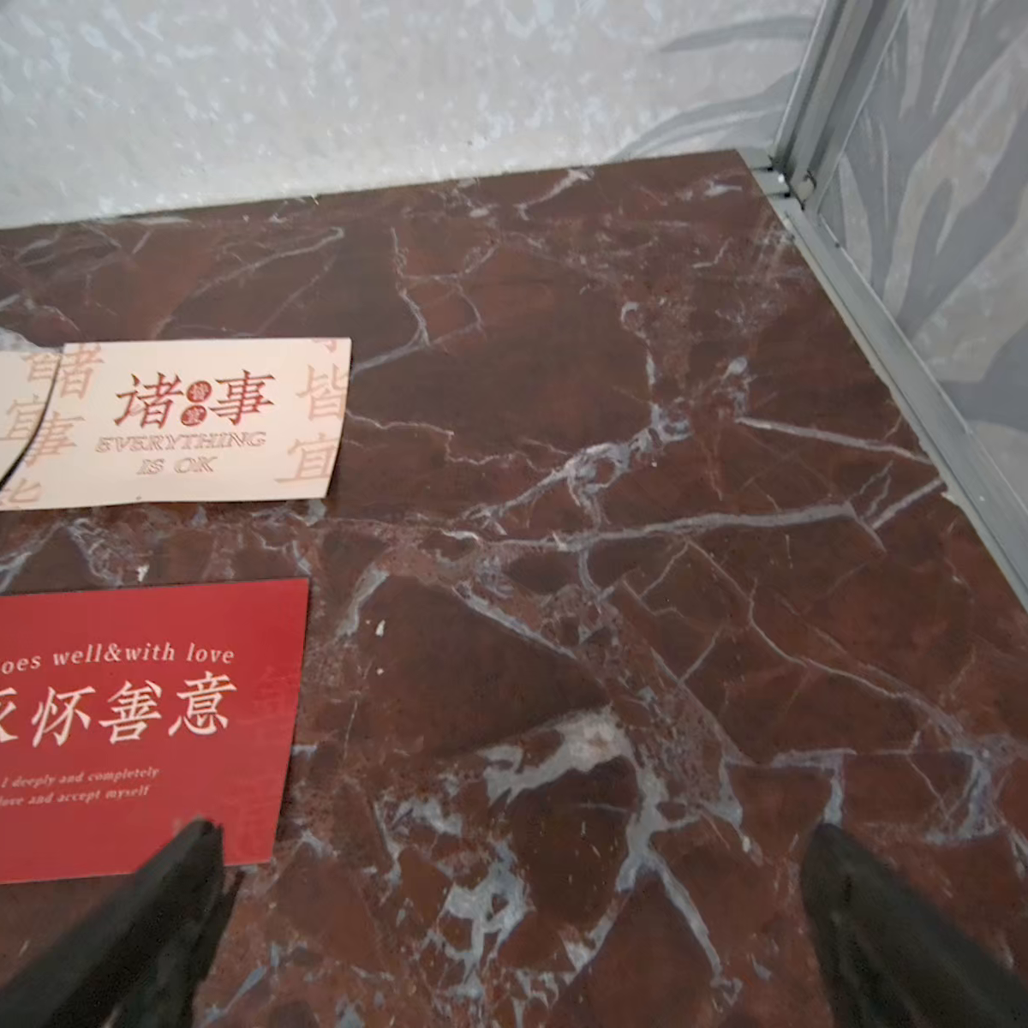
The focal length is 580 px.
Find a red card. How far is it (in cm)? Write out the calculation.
Pixel: (100, 715)
Edge pixels: (48, 594), (68, 877)
Size in pixels = √((68 − 48)² + (877 − 594)²) = 284 px
Real size ≈ 9.8 cm
Distance from the camera = focal length × real size ÷ size in pixels = 580 × 9.8 ÷ 284 = 20.0 cm
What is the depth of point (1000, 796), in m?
0.19
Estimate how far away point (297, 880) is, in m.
0.18
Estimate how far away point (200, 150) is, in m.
0.37
